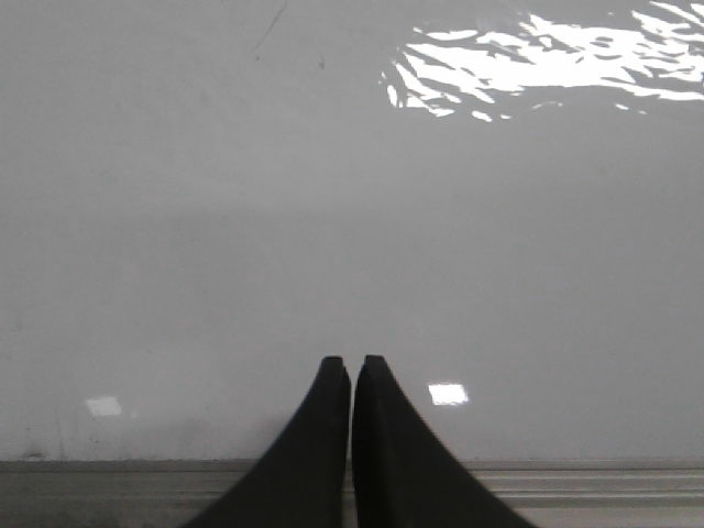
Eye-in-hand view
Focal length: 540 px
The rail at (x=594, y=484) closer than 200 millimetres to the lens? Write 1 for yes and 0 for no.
1
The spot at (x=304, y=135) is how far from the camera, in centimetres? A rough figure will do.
I'd estimate 16 centimetres.
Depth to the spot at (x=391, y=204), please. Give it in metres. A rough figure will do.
About 0.16 metres.
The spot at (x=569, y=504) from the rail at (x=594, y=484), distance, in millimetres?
Looks like 8 millimetres.
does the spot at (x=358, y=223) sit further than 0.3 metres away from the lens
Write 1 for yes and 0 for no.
0
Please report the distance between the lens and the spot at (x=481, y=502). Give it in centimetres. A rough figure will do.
7 centimetres, roughly.
